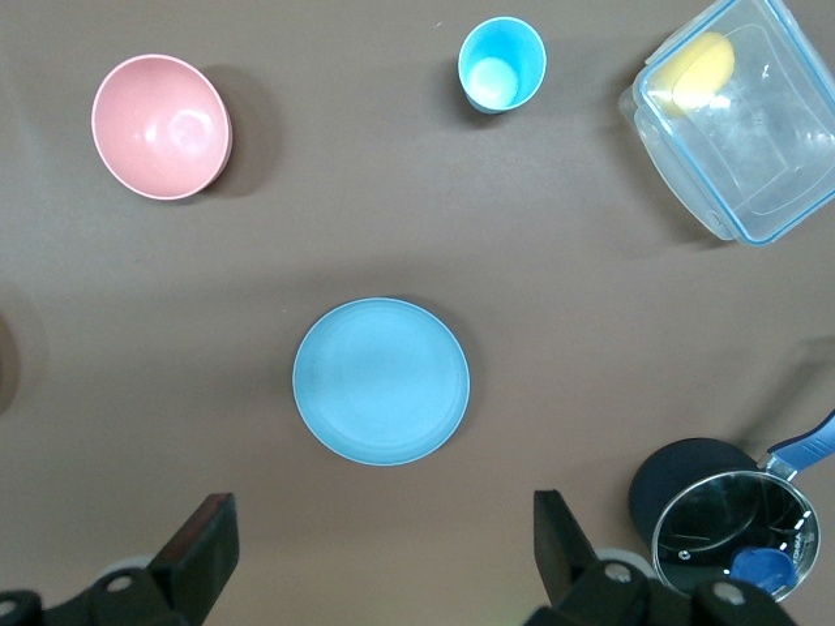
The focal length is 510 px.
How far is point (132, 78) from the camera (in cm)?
51.6
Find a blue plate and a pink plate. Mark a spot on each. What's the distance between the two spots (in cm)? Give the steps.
Blue plate: at (381, 374), depth: about 59.7 cm
Pink plate: at (161, 118), depth: about 54.3 cm
Offset in the image plane: about 36.9 cm
Depth offset = 59.7 - 54.3 = 5.4 cm
Total distance = sqrt(offset in the image plane^2 + depth offset^2) = sqrt(36.9^2 + 5.4^2) = 37.3 cm
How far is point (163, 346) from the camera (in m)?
0.606
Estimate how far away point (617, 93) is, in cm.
52.9
